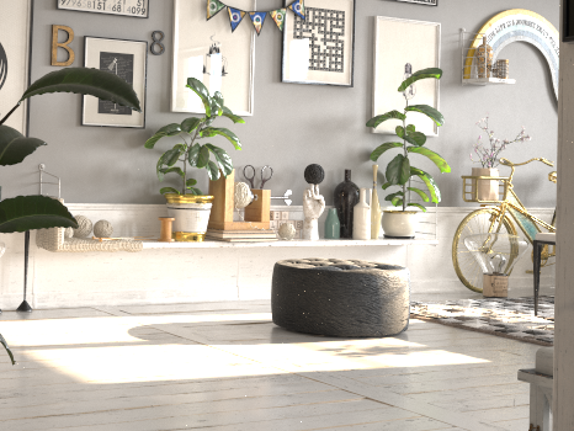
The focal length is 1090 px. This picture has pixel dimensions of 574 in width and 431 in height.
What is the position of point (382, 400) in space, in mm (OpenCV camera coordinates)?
(347, 680, 4165)

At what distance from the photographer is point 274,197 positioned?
22.4ft

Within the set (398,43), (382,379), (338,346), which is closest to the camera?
(382,379)

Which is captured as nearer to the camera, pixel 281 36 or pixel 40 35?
pixel 40 35

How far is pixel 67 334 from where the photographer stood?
209 inches

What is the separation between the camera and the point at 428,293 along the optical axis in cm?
774

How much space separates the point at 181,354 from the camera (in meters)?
4.93

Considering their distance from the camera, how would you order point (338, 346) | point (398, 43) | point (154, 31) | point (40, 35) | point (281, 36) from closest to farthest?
point (338, 346) → point (40, 35) → point (154, 31) → point (281, 36) → point (398, 43)

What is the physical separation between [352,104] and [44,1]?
7.52ft

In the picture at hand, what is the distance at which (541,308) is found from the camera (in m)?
6.99

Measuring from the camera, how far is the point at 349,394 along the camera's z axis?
425 centimetres

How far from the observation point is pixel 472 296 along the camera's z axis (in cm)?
770

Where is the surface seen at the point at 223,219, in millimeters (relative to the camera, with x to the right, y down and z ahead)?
(-383, 25, 6571)

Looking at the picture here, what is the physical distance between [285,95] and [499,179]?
1.73 metres

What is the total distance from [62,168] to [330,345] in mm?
1943

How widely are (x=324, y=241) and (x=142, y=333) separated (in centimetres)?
181

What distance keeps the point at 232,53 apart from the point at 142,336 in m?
2.19

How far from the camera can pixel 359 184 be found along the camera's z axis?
745 cm

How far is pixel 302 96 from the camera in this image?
715 cm

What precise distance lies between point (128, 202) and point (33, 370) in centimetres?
218

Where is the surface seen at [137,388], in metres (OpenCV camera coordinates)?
(-0.57, 0.65, 4.17)

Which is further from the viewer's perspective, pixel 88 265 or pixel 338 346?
pixel 88 265

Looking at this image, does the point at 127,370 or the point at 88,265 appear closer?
the point at 127,370
